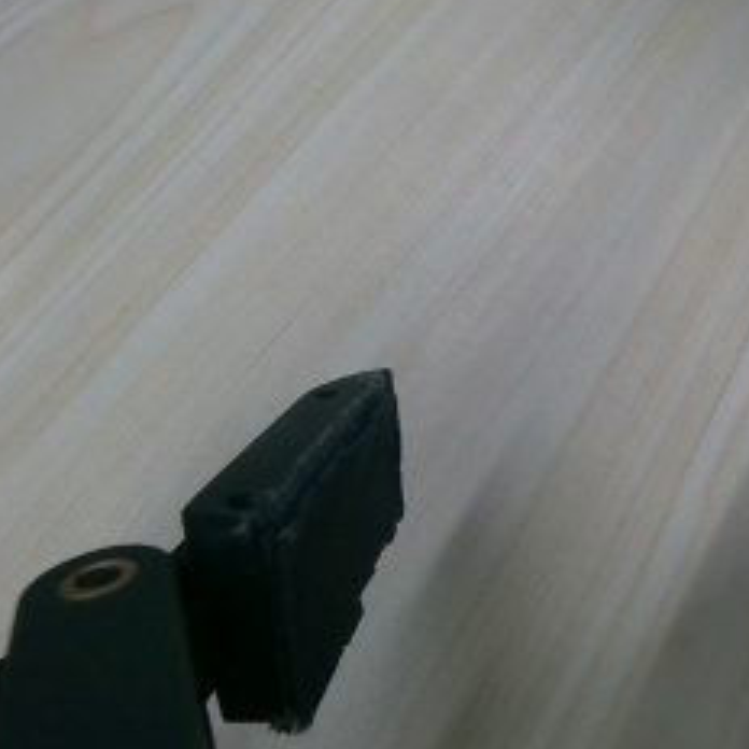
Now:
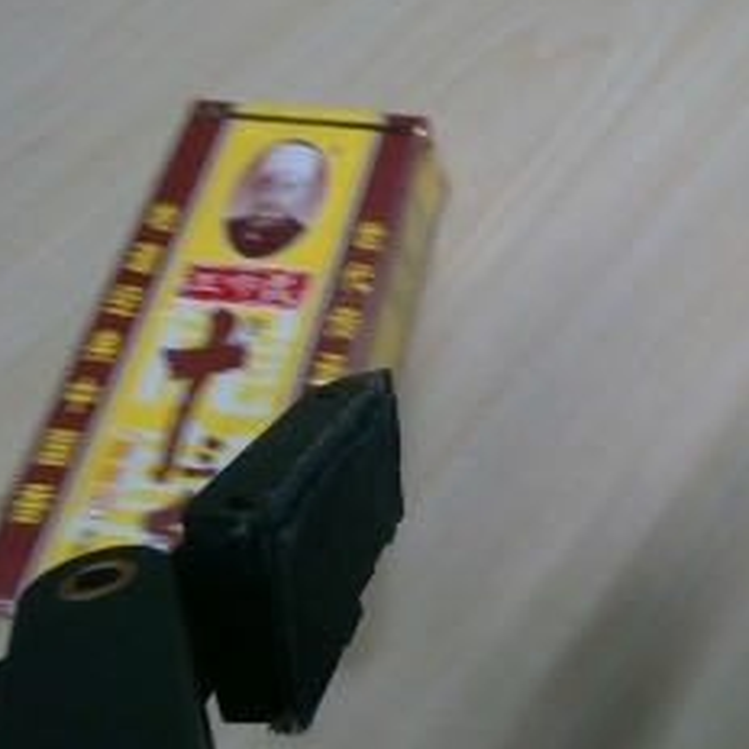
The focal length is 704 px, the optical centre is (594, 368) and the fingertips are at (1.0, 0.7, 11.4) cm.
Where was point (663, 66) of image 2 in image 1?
[260, 32]
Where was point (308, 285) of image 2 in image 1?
out of view
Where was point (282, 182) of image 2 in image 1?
out of view
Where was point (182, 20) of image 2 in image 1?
out of view
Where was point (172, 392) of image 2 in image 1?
out of view
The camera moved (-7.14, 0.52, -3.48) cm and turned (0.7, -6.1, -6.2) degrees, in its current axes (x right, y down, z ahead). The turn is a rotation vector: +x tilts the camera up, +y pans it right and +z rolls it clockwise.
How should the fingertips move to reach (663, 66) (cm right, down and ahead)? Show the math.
In image 1: (260, 32)
Lens distortion: small
Corrected for the turn = (260, 32) rotated by (-0.7, 6.1, 6.2) degrees = (385, 27)
Parallax in x = 385 - 663 = -278 px
Pixels from centre = 385 - 594 = -209 px
Depth = (focal length * move right - pixels from centre * move ahead) / parallax = (704 * (-7.14) - (-209) * (-3.48)) / (-278) = (-5026.56 - 727.32) / (-278) = -5753.88 / (-278) = 20.7 cm
Right of the camera = (x - centre x) * depth / focal length = (663 - 594) * 20.7 / 704 = 2.0 cm
Down from the camera = (y - centre y) * depth / focal length = (66 - 368) * 20.7 / 704 = -8.9 cm
From the fingertips = (right, down, depth) - fingertips = (2.0, -8.9, 20.7) - (1.0, 0.7, 11.4) = (1.0, -9.6, 9.3) cm
Between the fingers? no
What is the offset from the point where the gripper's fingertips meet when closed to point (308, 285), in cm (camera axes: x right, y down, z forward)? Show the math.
In image 1: out of view, so can't triangulate
Estimated depth: about 14.6 cm
Right of the camera = (x - centre x) * depth / focal length = (308 - 594) * 14.6 / 704 = -5.9 cm
Down from the camera = (y - centre y) * depth / focal length = (285 - 368) * 14.6 / 704 = -1.7 cm
From the fingertips = (right, down, depth) - fingertips = (-5.9, -1.7, 14.6) - (1.0, 0.7, 11.4) = (-6.9, -2.4, 3.2) cm
Between the fingers? no
